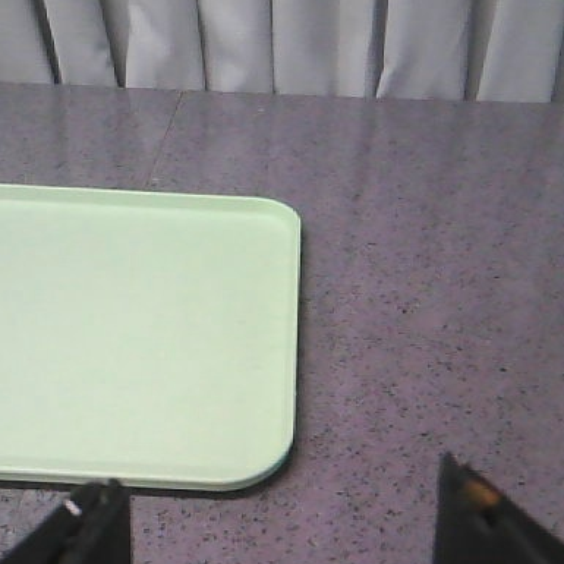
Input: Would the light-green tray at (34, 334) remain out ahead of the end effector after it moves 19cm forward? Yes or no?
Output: Yes
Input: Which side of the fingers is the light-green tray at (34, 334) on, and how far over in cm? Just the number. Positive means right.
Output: -13.6
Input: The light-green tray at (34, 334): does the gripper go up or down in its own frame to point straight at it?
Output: down
